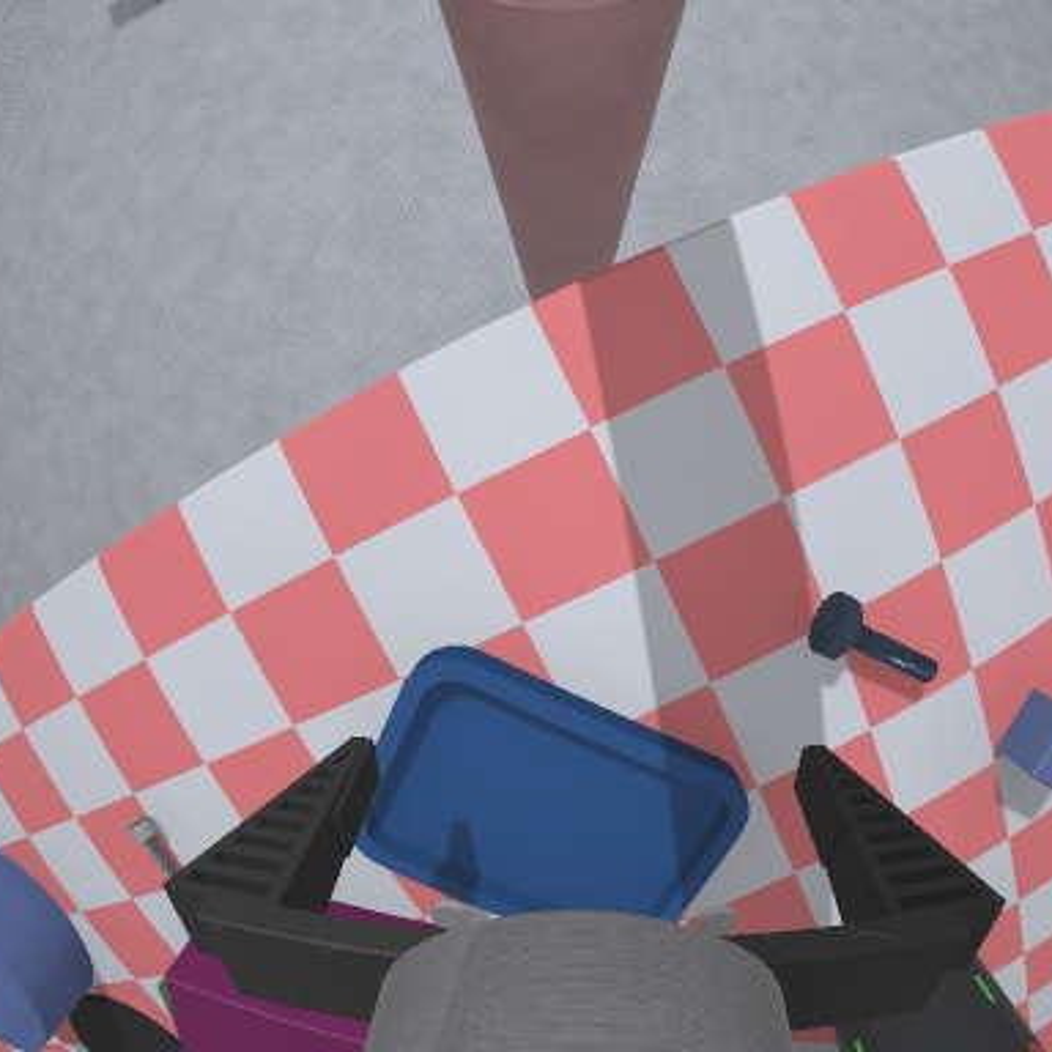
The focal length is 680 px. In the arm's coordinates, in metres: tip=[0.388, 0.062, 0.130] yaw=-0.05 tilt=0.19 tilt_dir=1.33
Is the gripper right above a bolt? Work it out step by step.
Bolt: pixel (845, 628)
Going straight down, the gripper lands at: (582, 672)
Error right in the image ≈ 0.072 m
Error up in the image ≈ 0.018 m
Image right, in the arm's axes = (cos(yaw), sin(yaw)) = (cos(-0.05), sin(-0.05)) = (0.999, -0.050)
Image up, in the arm's axes = (-sin(yaw), cos(yaw)) = (0.050, 0.999)
Move = error right × image right + error up × image up = 0.072 × (0.999, -0.050) + 0.018 × (0.050, 0.999) = (0.073, 0.014) m
Target = tip + move = (0.388, 0.062) + (0.073, 0.014) = (0.461, 0.076) m
Distance to move = √(0.073² + 0.014²) = 0.074 m
Lined up (within 0.02 m)? 0.074 ≥ 0.02, so no
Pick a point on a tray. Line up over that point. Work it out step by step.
Tray: pixel (543, 795)
Going straight down, the gripper lands at: (582, 672)
Error right in the image ≈ -0.011 m
Error up in the image ≈ -0.041 m
Image right, in the arm's axes = (cos(yaw), sin(yaw)) = (cos(-0.05), sin(-0.05)) = (0.999, -0.050)
Image up, in the arm's axes = (-sin(yaw), cos(yaw)) = (0.050, 0.999)
Move = error right × image right + error up × image up = -0.011 × (0.999, -0.050) + (-0.041) × (0.050, 0.999) = (-0.013, -0.040) m
Target = tip + move = (0.388, 0.062) + (-0.013, -0.040) = (0.375, 0.022) m
Distance to move = √((-0.013)² + (-0.040)²) = 0.042 m
Lined up before moving (within 0.02 m)? 0.042 ≥ 0.02, so no
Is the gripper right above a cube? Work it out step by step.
Cube: pixel (1050, 743)
Going straight down, the gripper lands at: (582, 672)
Error right in the image ≈ 0.155 m
Error up in the image ≈ -0.024 m
Image right, in the arm's axes = (cos(yaw), sin(yaw)) = (cos(-0.05), sin(-0.05)) = (0.999, -0.050)
Image up, in the arm's axes = (-sin(yaw), cos(yaw)) = (0.050, 0.999)
Move = error right × image right + error up × image up = 0.155 × (0.999, -0.050) + (-0.024) × (0.050, 0.999) = (0.154, -0.032) m
Target = tip + move = (0.388, 0.062) + (0.154, -0.032) = (0.542, 0.030) m
Distance to move = √(0.154² + (-0.032)²) = 0.157 m
Lined up (within 0.02 m)? 0.157 ≥ 0.02, so no
